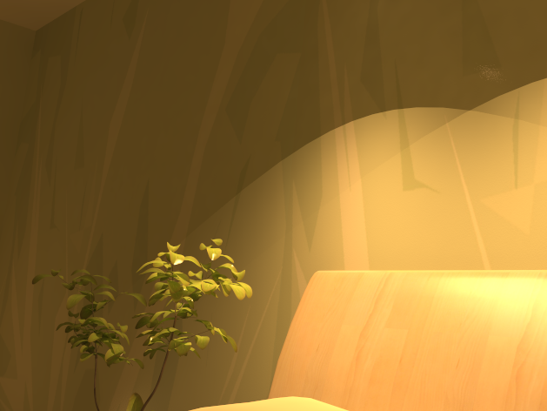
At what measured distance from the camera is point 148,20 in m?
3.56

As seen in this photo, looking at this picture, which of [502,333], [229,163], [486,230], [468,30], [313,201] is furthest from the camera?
[229,163]

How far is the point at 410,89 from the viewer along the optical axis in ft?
7.19

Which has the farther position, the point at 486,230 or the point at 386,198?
the point at 386,198

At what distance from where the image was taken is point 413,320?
1892 mm

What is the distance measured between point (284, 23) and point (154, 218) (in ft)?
3.27

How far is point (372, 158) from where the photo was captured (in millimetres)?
2262

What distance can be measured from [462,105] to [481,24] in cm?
22

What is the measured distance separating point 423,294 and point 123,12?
2474mm

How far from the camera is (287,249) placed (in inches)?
98.1

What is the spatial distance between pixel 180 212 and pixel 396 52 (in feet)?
3.84

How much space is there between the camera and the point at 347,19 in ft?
8.06

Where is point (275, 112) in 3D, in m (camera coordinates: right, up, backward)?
(0.01, 0.32, -2.67)

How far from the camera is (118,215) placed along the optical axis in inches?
135

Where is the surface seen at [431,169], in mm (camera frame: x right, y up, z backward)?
(426, 98, -2082)

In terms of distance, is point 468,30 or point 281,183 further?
point 281,183

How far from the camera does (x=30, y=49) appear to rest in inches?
186

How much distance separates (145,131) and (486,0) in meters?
1.78

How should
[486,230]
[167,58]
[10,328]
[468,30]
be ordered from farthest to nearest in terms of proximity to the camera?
[10,328], [167,58], [468,30], [486,230]

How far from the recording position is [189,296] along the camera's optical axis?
2.11 meters

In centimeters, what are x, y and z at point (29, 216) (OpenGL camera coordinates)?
(-135, -6, -426)

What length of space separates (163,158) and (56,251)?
1.00 meters

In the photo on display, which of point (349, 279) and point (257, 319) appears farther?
point (257, 319)
